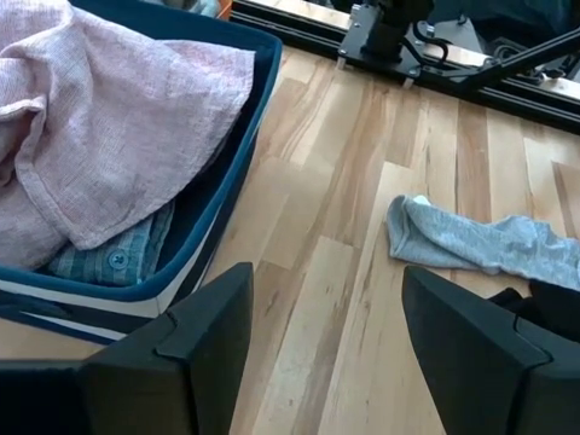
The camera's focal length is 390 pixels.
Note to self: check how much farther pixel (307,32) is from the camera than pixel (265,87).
Approximately 325 millimetres

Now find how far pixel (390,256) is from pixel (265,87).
Approximately 199 millimetres

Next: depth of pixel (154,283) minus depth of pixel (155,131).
Approximately -133 millimetres

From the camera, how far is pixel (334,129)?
Approximately 505 millimetres

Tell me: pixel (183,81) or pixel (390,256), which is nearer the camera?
Pixel (183,81)

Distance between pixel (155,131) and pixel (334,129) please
Approximately 253 millimetres

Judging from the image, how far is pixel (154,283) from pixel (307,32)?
Approximately 574 millimetres

